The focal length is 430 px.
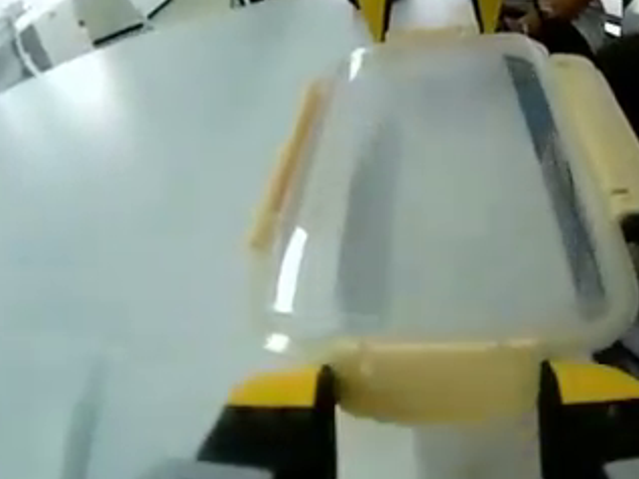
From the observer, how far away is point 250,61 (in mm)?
418

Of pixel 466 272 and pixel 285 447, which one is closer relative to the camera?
pixel 285 447

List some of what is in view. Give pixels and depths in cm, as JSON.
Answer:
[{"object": "large white tabletop", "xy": [79, 212], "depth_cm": 33.3}]

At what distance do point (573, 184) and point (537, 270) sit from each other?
4.2 cm

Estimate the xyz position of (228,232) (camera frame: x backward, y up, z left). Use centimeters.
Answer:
(-26.5, 0.3, 5.8)

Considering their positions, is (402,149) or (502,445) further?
(402,149)

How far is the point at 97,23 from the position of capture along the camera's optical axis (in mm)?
3378

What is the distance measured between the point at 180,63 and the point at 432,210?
0.439 metres

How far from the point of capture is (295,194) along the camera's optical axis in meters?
0.171

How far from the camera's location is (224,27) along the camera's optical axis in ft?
1.715

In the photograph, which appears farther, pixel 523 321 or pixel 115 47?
pixel 115 47

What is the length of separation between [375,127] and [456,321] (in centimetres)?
10.4

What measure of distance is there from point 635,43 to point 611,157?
72.3cm

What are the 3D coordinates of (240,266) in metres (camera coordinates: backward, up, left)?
(-0.245, -0.016, 0.046)

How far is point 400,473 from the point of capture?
152 mm

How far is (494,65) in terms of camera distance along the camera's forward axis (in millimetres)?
198

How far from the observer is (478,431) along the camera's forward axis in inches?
6.00

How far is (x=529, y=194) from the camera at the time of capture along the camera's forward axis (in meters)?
0.142
